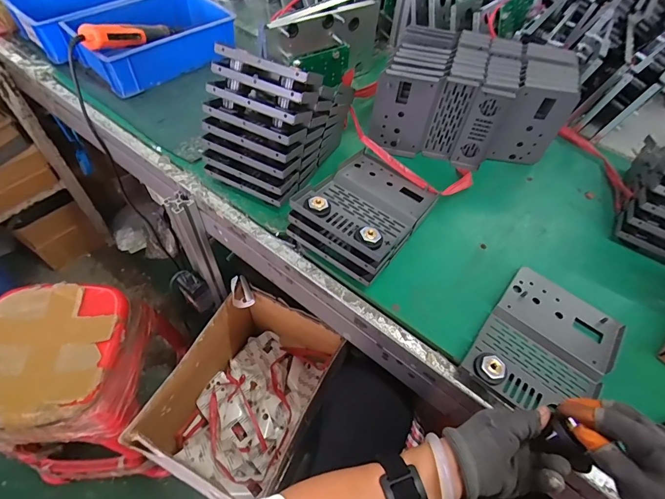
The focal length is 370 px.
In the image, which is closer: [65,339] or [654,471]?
[654,471]

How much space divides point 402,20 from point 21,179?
1104 millimetres

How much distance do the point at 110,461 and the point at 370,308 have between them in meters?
0.793

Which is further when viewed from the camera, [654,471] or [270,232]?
[270,232]

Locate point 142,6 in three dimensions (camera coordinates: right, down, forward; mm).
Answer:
(-423, -542, 829)

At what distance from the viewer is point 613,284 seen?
594 mm

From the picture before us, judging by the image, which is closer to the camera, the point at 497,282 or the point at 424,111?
the point at 497,282

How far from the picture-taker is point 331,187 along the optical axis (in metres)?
0.586

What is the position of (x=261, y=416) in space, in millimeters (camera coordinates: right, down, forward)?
(-170, 404, 897)

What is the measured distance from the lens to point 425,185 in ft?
2.008

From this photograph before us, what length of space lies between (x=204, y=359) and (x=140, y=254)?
2.550ft

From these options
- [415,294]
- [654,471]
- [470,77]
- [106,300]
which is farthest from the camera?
[106,300]

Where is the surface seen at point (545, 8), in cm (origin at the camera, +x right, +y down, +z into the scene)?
(43.1, -48.7, 75.1)

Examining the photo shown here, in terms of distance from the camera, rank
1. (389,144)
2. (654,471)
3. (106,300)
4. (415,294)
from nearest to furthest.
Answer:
(654,471) < (415,294) < (389,144) < (106,300)

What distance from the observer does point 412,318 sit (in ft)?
1.700

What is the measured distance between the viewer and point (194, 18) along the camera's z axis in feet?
2.938

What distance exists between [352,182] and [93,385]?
601 mm

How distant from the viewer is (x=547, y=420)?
0.359 metres

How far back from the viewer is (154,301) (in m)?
1.327

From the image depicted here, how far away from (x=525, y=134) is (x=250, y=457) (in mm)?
910

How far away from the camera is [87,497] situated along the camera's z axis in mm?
948

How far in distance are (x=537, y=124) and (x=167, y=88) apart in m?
0.723

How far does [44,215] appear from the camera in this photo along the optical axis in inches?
46.98
